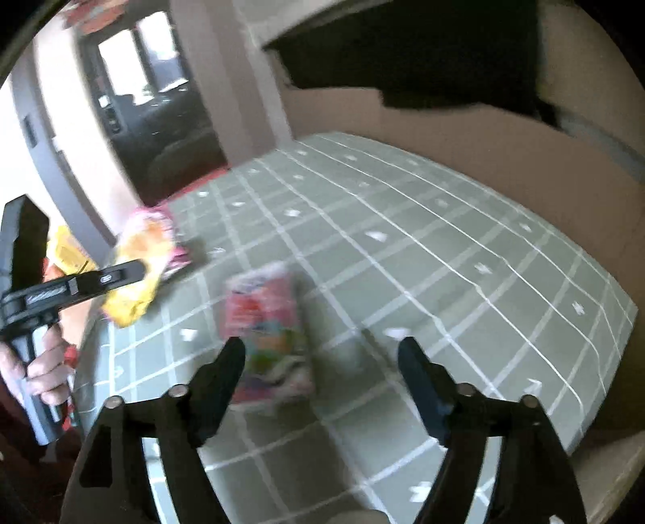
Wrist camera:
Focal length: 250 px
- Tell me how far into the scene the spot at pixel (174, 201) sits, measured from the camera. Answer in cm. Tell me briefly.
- The spot at pixel (174, 201) has a depth from the camera of 39 cm.
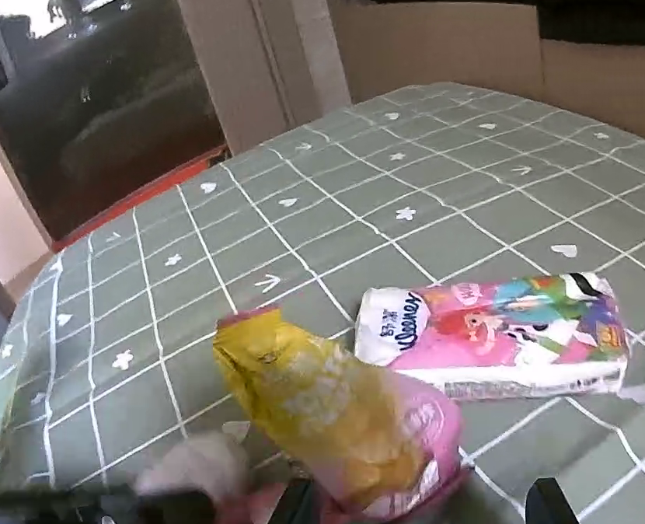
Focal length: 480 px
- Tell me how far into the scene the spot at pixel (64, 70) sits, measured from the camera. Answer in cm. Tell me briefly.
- The spot at pixel (64, 70) has a depth from the camera of 168 cm.
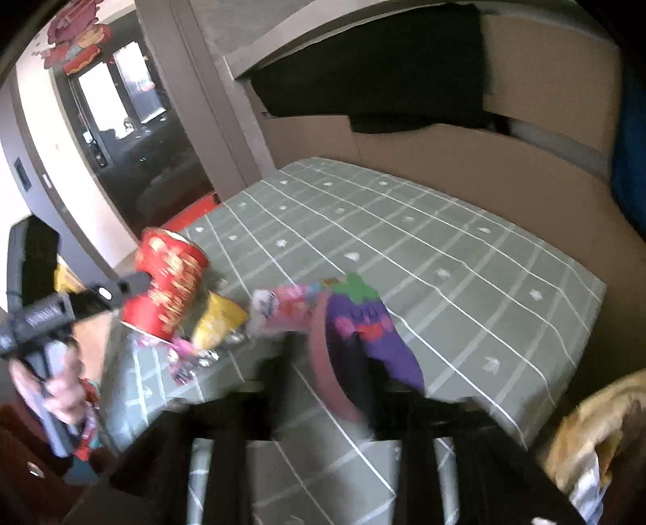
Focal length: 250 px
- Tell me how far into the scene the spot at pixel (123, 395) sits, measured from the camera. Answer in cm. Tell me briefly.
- The spot at pixel (123, 395) has a depth from the camera of 21 cm.
